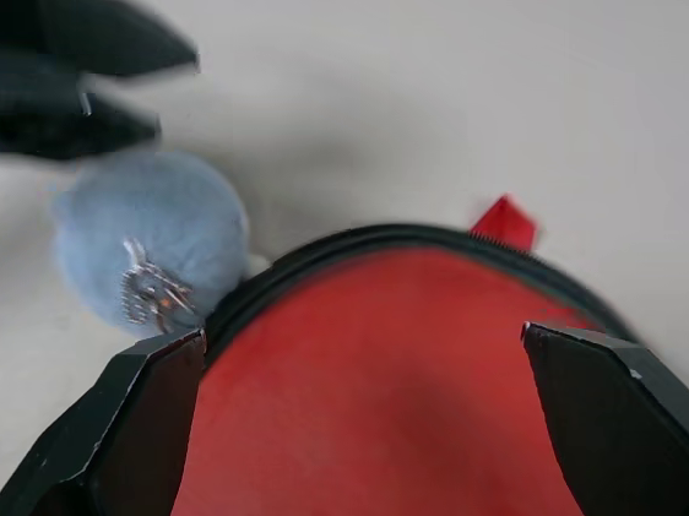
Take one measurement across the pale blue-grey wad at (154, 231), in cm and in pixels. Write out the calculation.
True size: about 6.9 cm
Opposite edges: (88, 305), (212, 168)
Size in pixels = sqrt((212 - 88)^2 + (305 - 168)^2) = 185 px
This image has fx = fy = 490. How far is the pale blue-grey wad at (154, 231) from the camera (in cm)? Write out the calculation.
Distance from the camera = focal length * true size / size in pixels = 490 * 6.9 / 185 = 18.3 cm
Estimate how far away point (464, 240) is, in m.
0.197
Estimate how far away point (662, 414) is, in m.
0.063
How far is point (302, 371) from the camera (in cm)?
17.9
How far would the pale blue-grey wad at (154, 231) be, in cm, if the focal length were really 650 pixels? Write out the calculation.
Distance from the camera = focal length * true size / size in pixels = 650 * 6.9 / 185 = 24.2 cm
